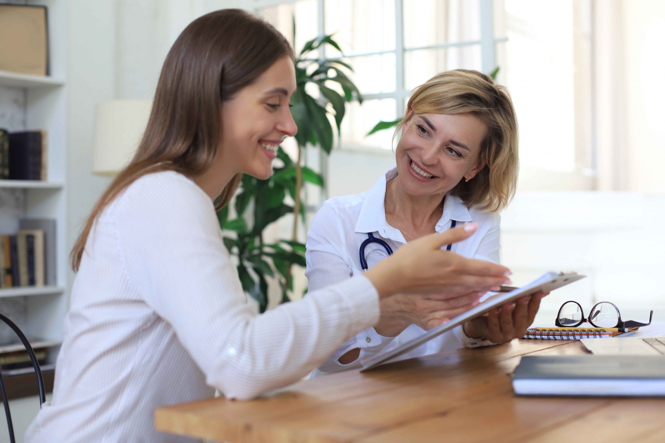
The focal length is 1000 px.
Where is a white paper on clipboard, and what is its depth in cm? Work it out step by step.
Pixel: (478, 311)
Edge pixels: (360, 369), (586, 276)
Size in the image = sqrt((586 - 360)^2 + (369 - 276)^2) = 244 px
Actual size ≈ 30.3 cm
Depth = focal length * actual size / size in the image = 1000 * 30.3 / 244 = 124.2 cm
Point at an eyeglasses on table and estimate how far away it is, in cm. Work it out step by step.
Pixel: (595, 316)
Edge pixels: (557, 314), (650, 320)
Size in the image = sqrt((650 - 557)^2 + (320 - 314)^2) = 93 px
Actual size ≈ 15.7 cm
Depth = focal length * actual size / size in the image = 1000 * 15.7 / 93 = 168.8 cm
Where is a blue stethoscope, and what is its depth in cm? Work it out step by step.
Pixel: (386, 246)
Edge pixels: (360, 252), (456, 224)
Size in the image = sqrt((456 - 360)^2 + (252 - 224)^2) = 100 px
Actual size ≈ 17.1 cm
Depth = focal length * actual size / size in the image = 1000 * 17.1 / 100 = 171.0 cm
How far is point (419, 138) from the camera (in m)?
1.751
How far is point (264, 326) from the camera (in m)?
1.136
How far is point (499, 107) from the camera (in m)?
1.791
